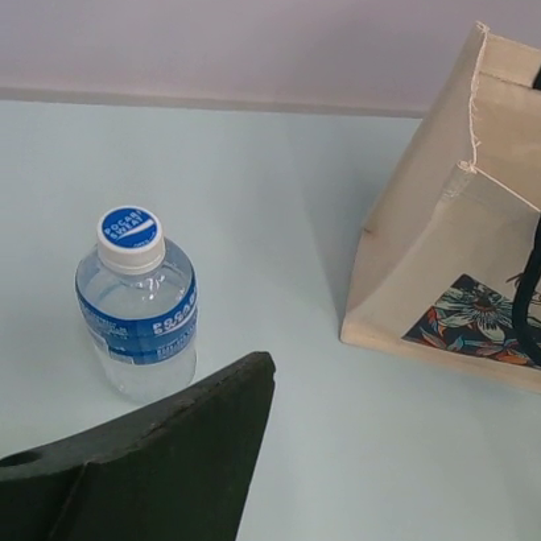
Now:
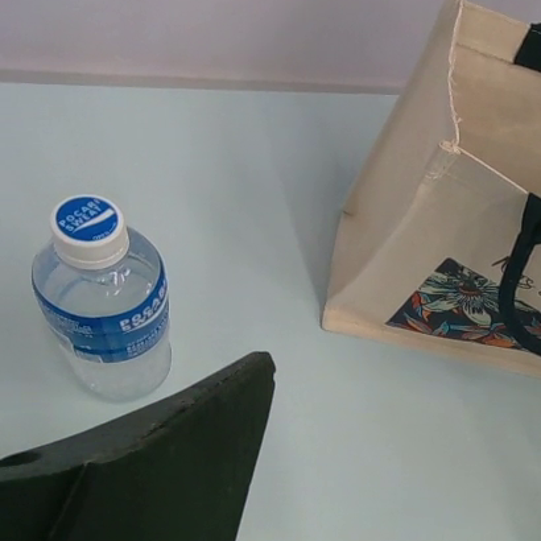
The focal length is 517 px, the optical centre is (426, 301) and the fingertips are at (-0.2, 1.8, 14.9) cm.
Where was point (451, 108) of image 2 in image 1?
[471, 132]
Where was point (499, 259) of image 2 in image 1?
[513, 275]
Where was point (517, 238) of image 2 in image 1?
[530, 255]
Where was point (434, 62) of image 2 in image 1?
[458, 89]
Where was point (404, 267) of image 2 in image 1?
[421, 282]
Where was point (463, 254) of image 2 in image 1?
[479, 270]
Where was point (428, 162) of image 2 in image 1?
[446, 181]
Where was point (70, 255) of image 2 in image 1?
[112, 260]
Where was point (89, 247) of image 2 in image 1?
[130, 254]
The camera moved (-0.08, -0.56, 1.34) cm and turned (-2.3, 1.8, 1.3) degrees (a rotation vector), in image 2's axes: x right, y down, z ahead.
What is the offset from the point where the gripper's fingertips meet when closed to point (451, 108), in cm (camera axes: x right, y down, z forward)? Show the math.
Match in image 1: (471, 132)
Lens distortion: small
With the camera's turn undone = (471, 132) rotated by (2.3, -1.8, -1.3) degrees = (451, 108)
Disparity in x = 451 − 451 = 0 px, too small to triangulate
Depth ≈ 29.8 cm
Right of the camera = (x − centre x) × depth ÷ focal length = (451 − 426) × 29.8 ÷ 517 = 1.4 cm
Down from the camera = (y − centre y) × depth ÷ focal length = (108 − 301) × 29.8 ÷ 517 = -11.1 cm
Offset = (right, down, depth) − fingertips = (1.4, -11.1, 29.8) − (-0.2, 1.8, 14.9) = (1.6, -12.9, 14.9) cm
Between the fingers? no
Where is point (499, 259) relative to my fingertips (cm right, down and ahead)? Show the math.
Match in image 1: (513, 275)
Lens distortion: small
With the camera's turn undone = (513, 275) rotated by (2.3, -1.8, -1.3) degrees = (496, 253)
Disparity in y = 253 − 259 = -6 px, too small to triangulate
Depth ≈ 35.4 cm
Right of the camera = (x − centre x) × depth ÷ focal length = (499 − 426) × 35.4 ÷ 517 = 5.0 cm
Down from the camera = (y − centre y) × depth ÷ focal length = (259 − 301) × 35.4 ÷ 517 = -2.9 cm
Offset = (right, down, depth) − fingertips = (5.0, -2.9, 35.4) − (-0.2, 1.8, 14.9) = (5.2, -4.7, 20.5) cm
Between the fingers? no
